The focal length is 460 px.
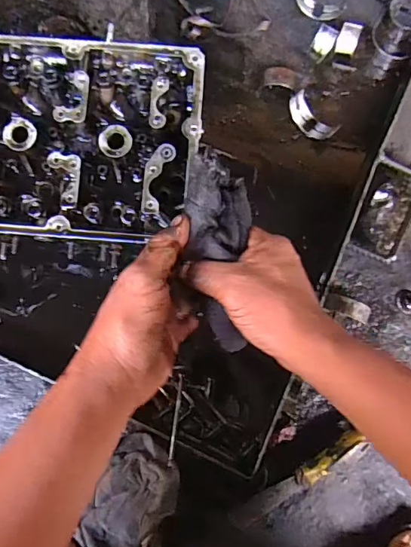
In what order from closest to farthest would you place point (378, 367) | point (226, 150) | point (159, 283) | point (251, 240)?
point (378, 367) < point (159, 283) < point (251, 240) < point (226, 150)

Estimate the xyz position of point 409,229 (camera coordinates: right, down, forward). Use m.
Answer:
(0.260, -0.056, 0.586)

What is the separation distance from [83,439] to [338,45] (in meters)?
0.619

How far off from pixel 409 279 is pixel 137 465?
1.394 feet

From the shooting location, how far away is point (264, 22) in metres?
0.627

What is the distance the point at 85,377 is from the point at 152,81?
0.359 meters

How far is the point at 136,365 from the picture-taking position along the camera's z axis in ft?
0.932

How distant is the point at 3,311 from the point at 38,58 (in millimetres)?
320

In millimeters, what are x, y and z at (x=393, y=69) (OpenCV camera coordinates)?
(268, -291, 654)

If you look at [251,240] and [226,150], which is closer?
[251,240]

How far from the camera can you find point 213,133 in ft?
2.038

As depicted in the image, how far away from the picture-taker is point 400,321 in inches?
23.83

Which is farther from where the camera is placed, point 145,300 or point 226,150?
point 226,150

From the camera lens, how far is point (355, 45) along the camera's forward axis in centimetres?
63.9

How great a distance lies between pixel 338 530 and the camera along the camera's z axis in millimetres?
565

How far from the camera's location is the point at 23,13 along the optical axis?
0.652 metres

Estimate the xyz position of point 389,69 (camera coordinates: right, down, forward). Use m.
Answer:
(0.265, -0.293, 0.659)

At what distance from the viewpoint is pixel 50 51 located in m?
0.534

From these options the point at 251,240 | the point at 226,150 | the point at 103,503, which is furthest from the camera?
the point at 226,150

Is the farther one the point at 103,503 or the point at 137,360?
the point at 103,503

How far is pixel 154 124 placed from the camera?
19.63 inches

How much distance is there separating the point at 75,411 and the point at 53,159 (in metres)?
0.320

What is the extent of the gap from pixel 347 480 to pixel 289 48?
1.919 feet
